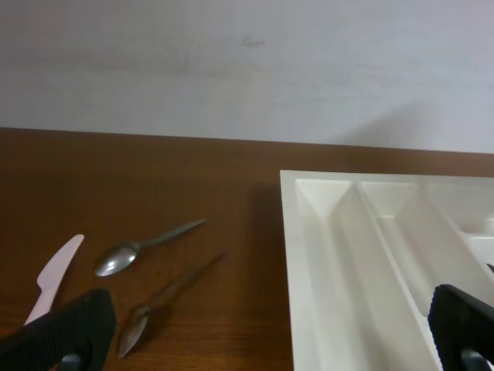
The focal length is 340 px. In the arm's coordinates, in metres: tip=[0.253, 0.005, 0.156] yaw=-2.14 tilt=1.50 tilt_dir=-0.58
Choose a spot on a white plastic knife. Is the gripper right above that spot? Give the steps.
White plastic knife: at (50, 276)
Going straight down, the gripper lands: below the picture
Offset right in the picture ≈ -0.204 m
Offset up in the picture ≈ 0.164 m
Picture right, in the arm's axes = (cos(yaw), sin(yaw)) = (cos(-2.14), sin(-2.14)) = (-0.539, -0.842)
Picture up, in the arm's axes = (-sin(yaw), cos(yaw)) = (0.842, -0.539)
Move = offset right × picture right + offset up × picture up = -0.204 × (-0.539, -0.842) + 0.164 × (0.842, -0.539) = (0.248, 0.083) m
Target = tip + move = (0.253, 0.005) + (0.248, 0.083) = (0.501, 0.088) m
Distance to move = √(0.248² + 0.083²) = 0.262 m
Lined up (within 0.02 m)? 0.262 ≥ 0.02, so no
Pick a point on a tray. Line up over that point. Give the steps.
Tray: at (412, 212)
Going straight down, the gripper lands: below the picture
Offset right in the picture ≈ 0.179 m
Offset up in the picture ≈ 0.276 m
Picture right, in the arm's axes = (cos(yaw), sin(yaw)) = (cos(-2.14), sin(-2.14)) = (-0.539, -0.842)
Picture up, in the arm's axes = (-sin(yaw), cos(yaw)) = (0.842, -0.539)
Move = offset right × picture right + offset up × picture up = 0.179 × (-0.539, -0.842) + 0.276 × (0.842, -0.539) = (0.136, -0.299) m
Target = tip + move = (0.253, 0.005) + (0.136, -0.299) = (0.389, -0.294) m
Distance to move = √(0.136² + (-0.299)²) = 0.328 m
Lined up already (within 0.02 m)? 0.328 ≥ 0.02, so no
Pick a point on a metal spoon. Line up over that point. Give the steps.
Metal spoon: at (121, 256)
Going straight down, the gripper lands: below the picture
Offset right in the picture ≈ -0.141 m
Offset up in the picture ≈ 0.183 m
Picture right, in the arm's axes = (cos(yaw), sin(yaw)) = (cos(-2.14), sin(-2.14)) = (-0.539, -0.842)
Picture up, in the arm's axes = (-sin(yaw), cos(yaw)) = (0.842, -0.539)
Move = offset right × picture right + offset up × picture up = -0.141 × (-0.539, -0.842) + 0.183 × (0.842, -0.539) = (0.230, 0.020) m
Target = tip + move = (0.253, 0.005) + (0.230, 0.020) = (0.483, 0.025) m
Distance to move = √(0.230² + 0.020²) = 0.231 m
Lined up already (within 0.02 m)? 0.231 ≥ 0.02, so no
